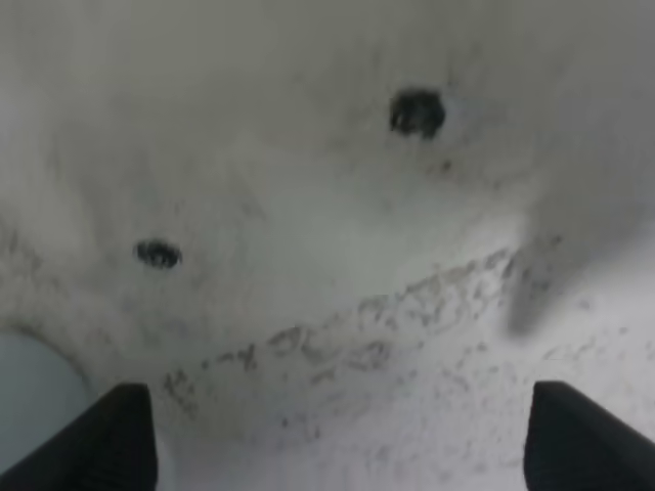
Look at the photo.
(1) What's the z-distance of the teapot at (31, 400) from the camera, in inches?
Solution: Looks like 6.7 inches.
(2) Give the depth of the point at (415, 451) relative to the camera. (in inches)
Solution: Its depth is about 6.4 inches.
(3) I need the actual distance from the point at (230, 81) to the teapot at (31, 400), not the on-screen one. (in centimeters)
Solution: Around 10.7 centimeters, point to point.
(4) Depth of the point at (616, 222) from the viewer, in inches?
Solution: About 4.8 inches.
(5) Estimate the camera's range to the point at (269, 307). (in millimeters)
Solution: I'd estimate 150 millimeters.
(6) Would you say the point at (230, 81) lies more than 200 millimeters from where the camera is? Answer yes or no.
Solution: No
